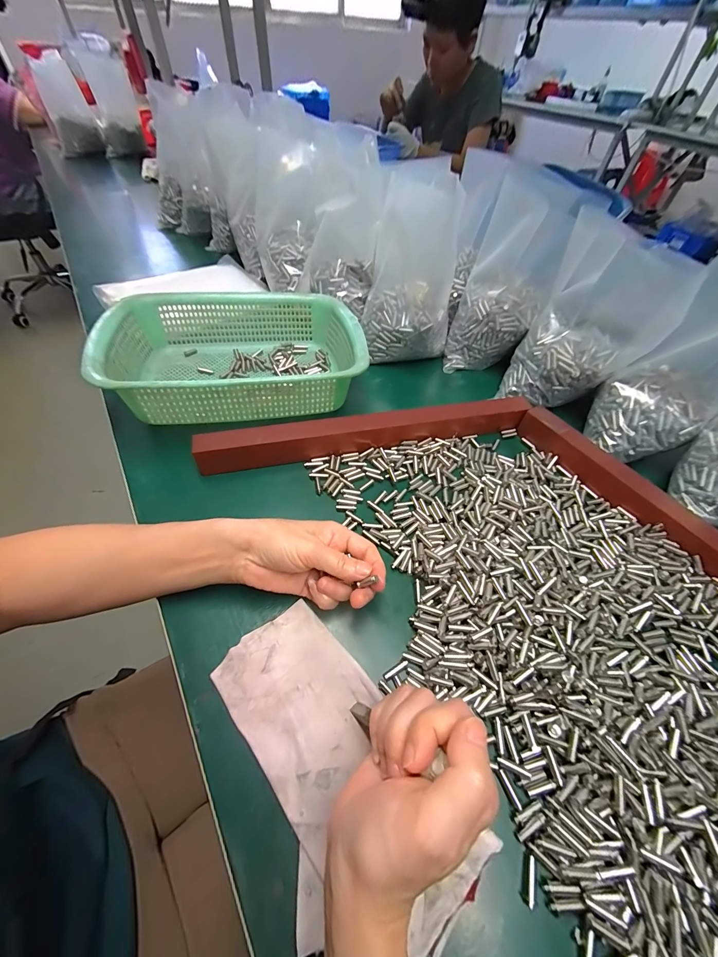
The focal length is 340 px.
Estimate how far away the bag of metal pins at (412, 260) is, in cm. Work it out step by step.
Opposite edges: (424, 162), (399, 361)
Actual span ≈ 29.0 cm
Apparent span = √((424 - 399)² + (361 - 162)²) = 201 px
Distance from the camera = focal length · actual span / apparent span = 340 · 29.0 / 201 = 49.1 cm
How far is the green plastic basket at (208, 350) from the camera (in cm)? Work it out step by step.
Opposite edges: (81, 358), (368, 358)
Actual span ≈ 37.5 cm
Apparent span = 368 - 81 = 287 px
Distance from the camera = focal length · actual span / apparent span = 340 · 37.5 / 287 = 44.4 cm
